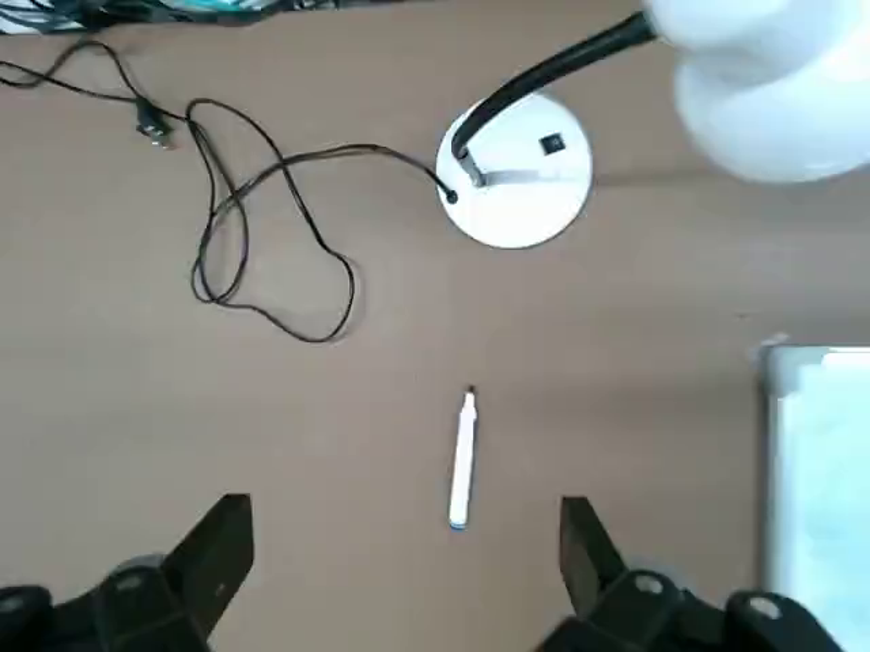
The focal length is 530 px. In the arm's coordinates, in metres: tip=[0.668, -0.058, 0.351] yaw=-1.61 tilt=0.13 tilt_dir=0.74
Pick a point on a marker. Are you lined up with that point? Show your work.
Marker: pixel (462, 458)
Going straight down, the gripper lands at: (467, 373)
Offset right in the picture ~ -0.004 m
Offset up in the picture ~ -0.079 m
Picture right, in the arm's axes = (cos(yaw), sin(yaw)) = (cos(-1.61), sin(-1.61)) = (-0.039, -0.999)
Picture up, in the arm's axes = (-sin(yaw), cos(yaw)) = (0.999, -0.039)
Move = offset right * picture right + offset up * picture up = -0.004 * (-0.039, -0.999) + (-0.079) * (0.999, -0.039) = (-0.079, 0.007) m
Target = tip + move = (0.668, -0.058) + (-0.079, 0.007) = (0.589, -0.051) m
Distance to move = sqrt((-0.079)**2 + 0.007**2) = 0.079 m
Lined up (within 0.02 m)? 0.079 >= 0.02, so no
